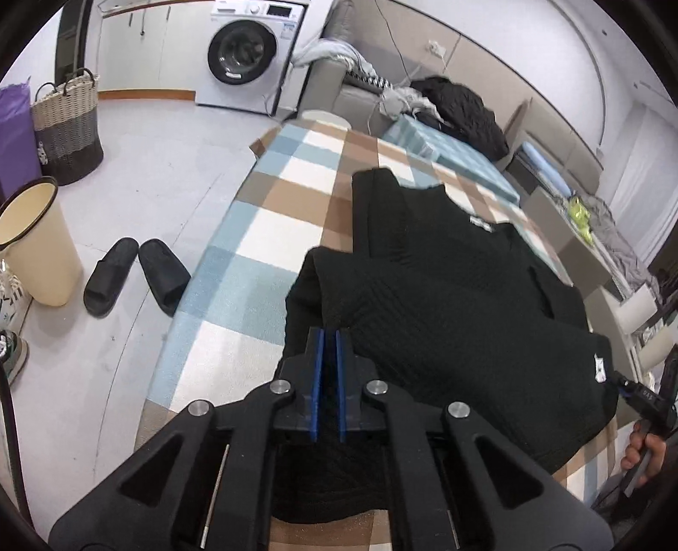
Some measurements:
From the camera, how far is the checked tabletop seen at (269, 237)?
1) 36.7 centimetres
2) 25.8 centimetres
2
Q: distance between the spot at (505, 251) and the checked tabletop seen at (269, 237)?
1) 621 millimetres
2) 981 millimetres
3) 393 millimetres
3
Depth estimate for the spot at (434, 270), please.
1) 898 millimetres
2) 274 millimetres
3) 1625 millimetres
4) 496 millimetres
2
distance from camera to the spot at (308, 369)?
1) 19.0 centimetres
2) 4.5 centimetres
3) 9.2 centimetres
3
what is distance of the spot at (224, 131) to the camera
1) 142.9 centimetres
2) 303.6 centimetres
1
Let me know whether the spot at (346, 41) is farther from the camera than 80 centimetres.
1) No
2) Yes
2
